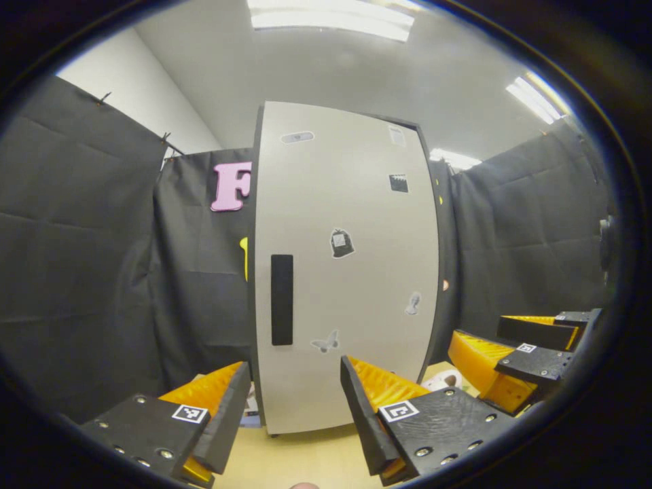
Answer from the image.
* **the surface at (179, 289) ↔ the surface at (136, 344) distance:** 328 millimeters
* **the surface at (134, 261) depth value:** 591 millimeters
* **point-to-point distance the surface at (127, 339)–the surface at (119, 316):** 112 millimeters
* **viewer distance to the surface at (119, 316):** 495 millimeters
